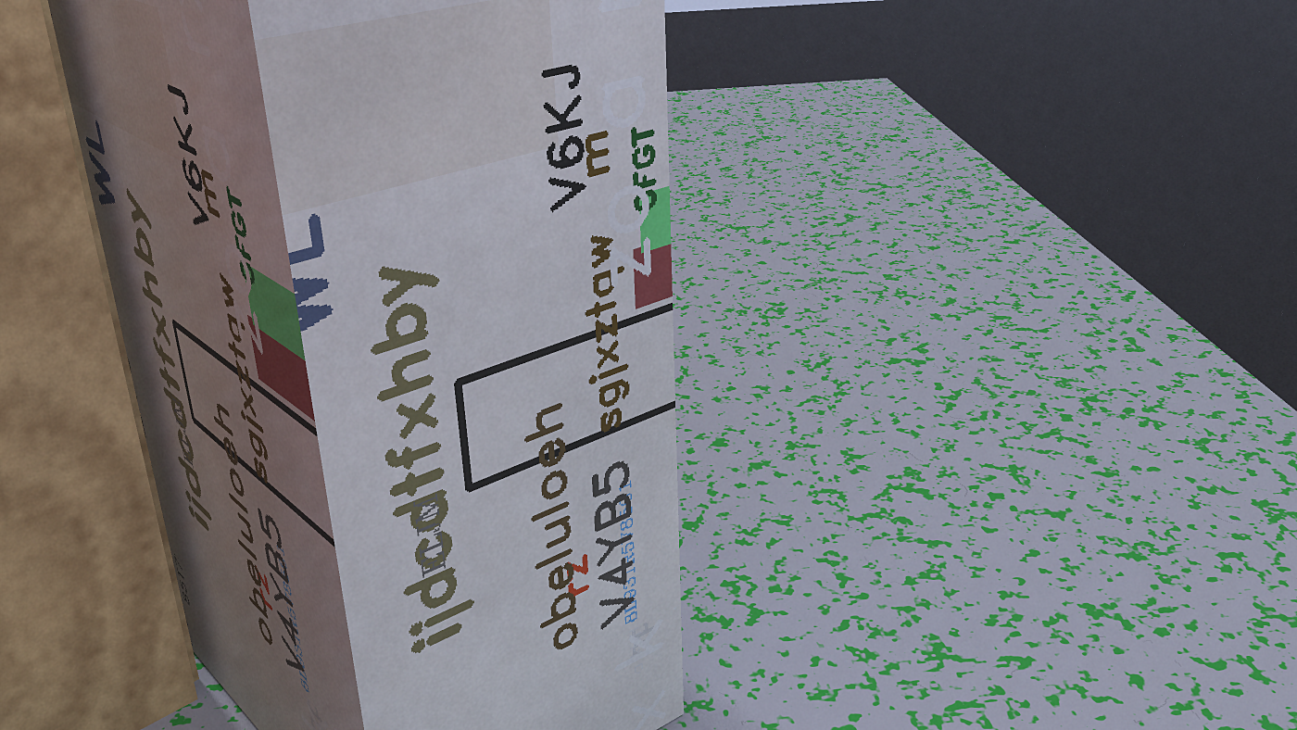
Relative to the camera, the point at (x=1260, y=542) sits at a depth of 12.4 inches.
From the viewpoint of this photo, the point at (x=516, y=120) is 7.7 inches away.
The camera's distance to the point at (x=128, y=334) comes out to 10.0 inches.
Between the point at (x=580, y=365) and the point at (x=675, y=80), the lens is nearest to the point at (x=580, y=365).
